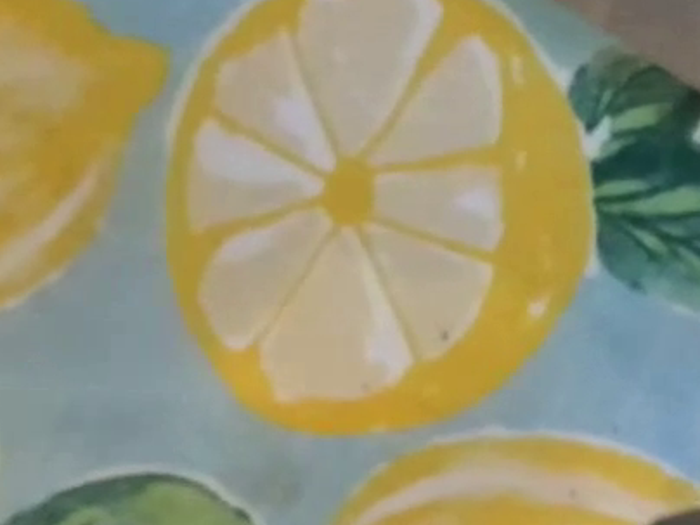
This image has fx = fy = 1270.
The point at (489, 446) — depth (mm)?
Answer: 200
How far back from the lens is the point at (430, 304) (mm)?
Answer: 205
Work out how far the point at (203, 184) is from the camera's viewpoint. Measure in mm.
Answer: 217
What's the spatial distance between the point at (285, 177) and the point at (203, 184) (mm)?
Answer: 14
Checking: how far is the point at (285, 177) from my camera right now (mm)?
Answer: 214
